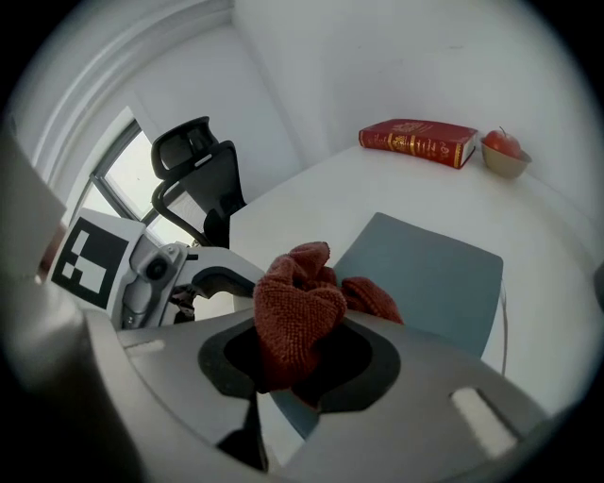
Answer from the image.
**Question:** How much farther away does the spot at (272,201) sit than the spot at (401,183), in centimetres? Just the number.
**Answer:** 12.3

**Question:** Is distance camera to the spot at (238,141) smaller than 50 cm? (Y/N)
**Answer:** N

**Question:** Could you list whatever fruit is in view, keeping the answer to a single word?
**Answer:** Apple

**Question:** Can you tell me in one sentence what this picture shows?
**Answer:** A gripper holds a reddish-brown cloth over a white table with a flat grey object, a red book and a bowl of fruit on it, and a black office chair stands nearby.

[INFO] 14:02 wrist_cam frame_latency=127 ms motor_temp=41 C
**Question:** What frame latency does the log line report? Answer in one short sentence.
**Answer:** The frame latency is 127 ms.

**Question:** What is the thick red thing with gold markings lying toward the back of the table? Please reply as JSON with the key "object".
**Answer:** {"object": "book"}

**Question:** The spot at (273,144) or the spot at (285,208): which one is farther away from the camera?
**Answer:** spot at (273,144)

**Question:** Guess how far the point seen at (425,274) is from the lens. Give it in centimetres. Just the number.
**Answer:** 10.2

